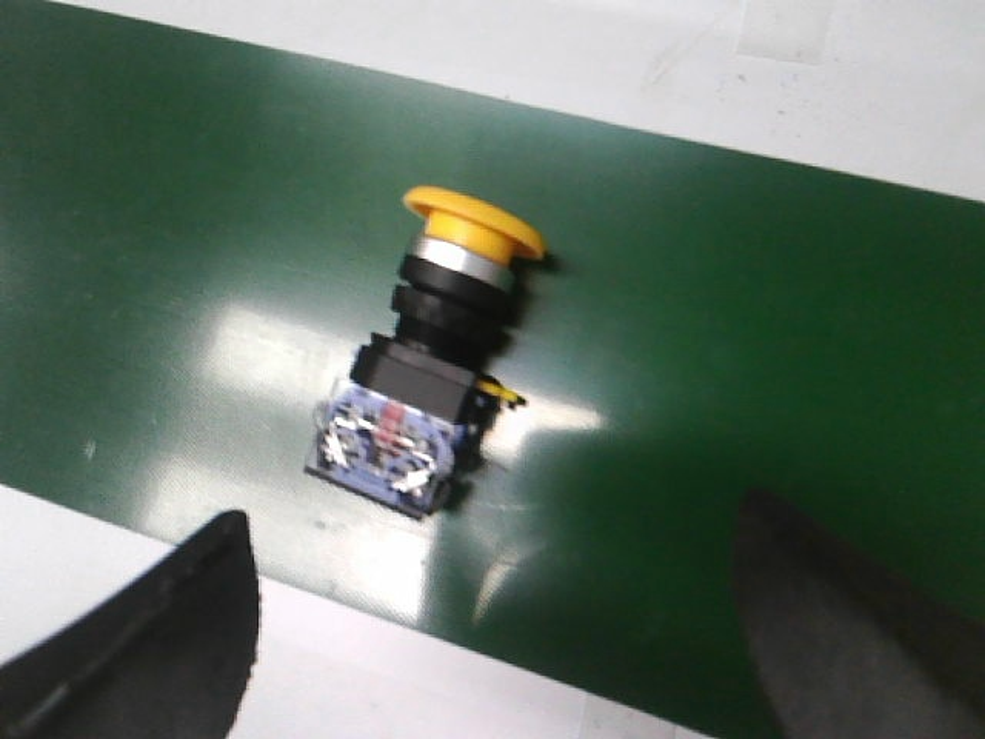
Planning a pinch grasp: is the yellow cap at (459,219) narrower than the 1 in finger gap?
Yes
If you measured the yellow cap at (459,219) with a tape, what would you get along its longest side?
1.4 in
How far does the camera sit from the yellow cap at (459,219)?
7.0 in
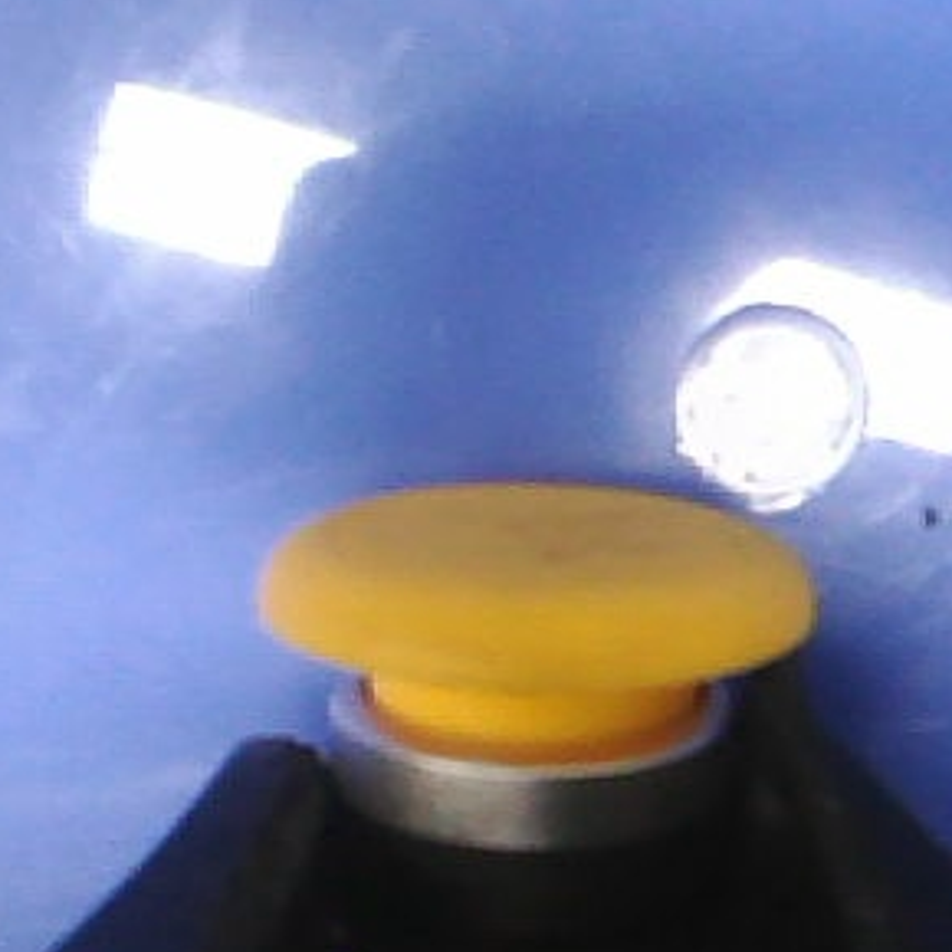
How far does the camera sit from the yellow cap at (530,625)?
4.1 in
